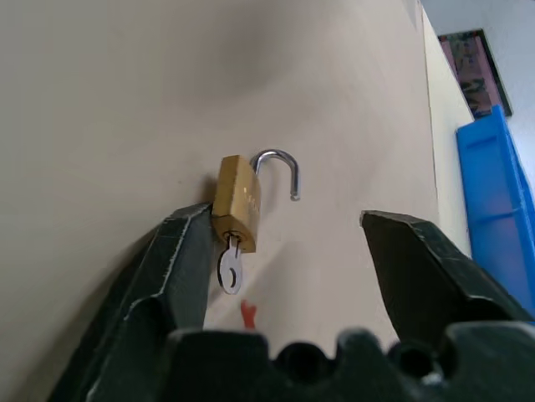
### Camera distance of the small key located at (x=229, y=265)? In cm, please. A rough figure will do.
10 centimeters

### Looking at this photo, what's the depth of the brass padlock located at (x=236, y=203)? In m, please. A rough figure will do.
0.10 meters

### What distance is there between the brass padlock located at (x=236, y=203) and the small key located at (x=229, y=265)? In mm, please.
19 millimeters

